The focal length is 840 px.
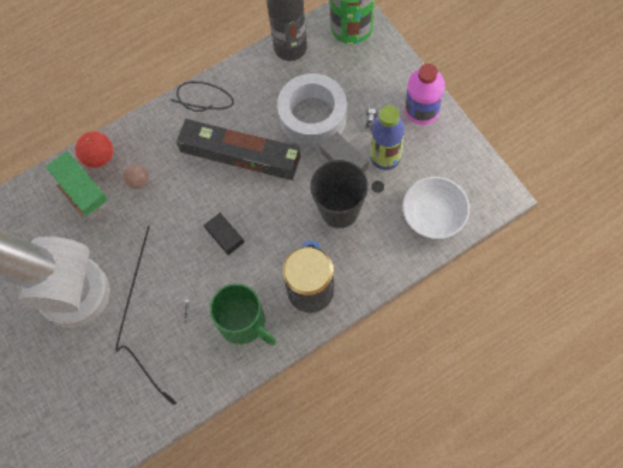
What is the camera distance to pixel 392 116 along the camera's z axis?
1262mm

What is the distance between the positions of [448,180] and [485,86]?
91.1 cm

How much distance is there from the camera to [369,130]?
1408mm

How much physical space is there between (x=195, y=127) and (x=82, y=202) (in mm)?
225

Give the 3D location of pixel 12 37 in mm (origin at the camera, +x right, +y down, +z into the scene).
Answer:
(-808, -532, 2292)

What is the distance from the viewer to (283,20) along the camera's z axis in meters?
1.359

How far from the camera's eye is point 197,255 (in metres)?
1.355

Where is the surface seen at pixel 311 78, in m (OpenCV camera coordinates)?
(0.000, -0.261, 1.405)

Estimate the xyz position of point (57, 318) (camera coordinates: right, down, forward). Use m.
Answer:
(-0.385, 0.128, 1.292)

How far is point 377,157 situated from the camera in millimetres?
1358

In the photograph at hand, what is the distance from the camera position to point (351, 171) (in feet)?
4.290

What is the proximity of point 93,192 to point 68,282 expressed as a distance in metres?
0.156

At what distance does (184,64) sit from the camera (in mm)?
2241

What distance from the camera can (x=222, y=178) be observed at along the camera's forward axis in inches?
55.13

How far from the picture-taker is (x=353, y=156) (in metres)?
1.375
